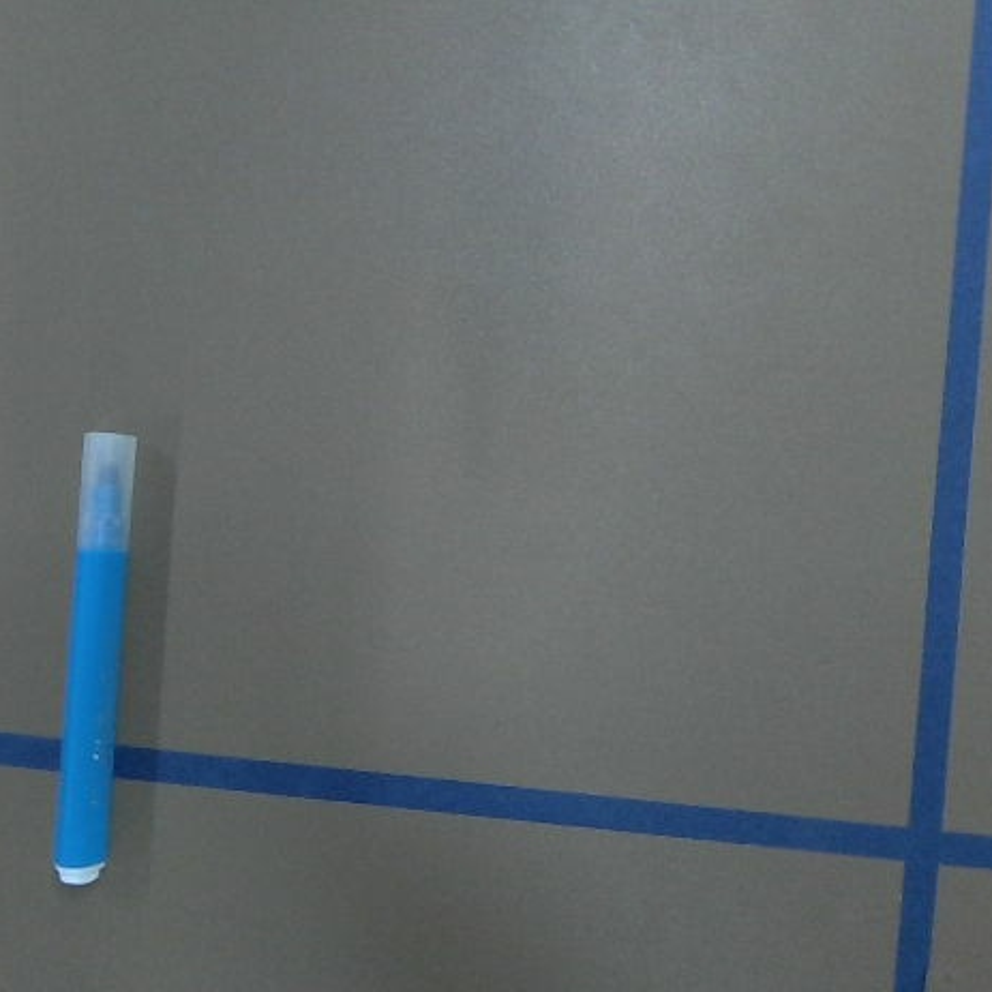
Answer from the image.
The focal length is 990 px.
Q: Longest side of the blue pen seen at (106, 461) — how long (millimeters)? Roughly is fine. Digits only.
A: 133
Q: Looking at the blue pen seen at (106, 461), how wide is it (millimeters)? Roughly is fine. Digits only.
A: 15
